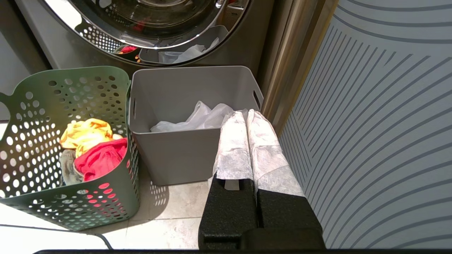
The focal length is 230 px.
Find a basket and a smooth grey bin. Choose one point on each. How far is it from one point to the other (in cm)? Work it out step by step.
Basket: at (60, 96), depth ≈ 66.5 cm
Smooth grey bin: at (178, 152), depth ≈ 60.5 cm
Offset in the image plane ≈ 39.1 cm
Depth offset = 66.5 - 60.5 = 6.0 cm
Distance = √(offset in the image plane² + depth offset²) = √(39.1² + 6.0²) = 39.6 cm
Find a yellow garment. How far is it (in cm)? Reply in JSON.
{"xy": [88, 132], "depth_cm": 69.5}
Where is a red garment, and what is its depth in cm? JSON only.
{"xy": [97, 161], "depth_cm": 58.2}
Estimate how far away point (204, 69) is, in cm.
71.8
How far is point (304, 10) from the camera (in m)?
0.233
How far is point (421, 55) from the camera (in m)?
0.184
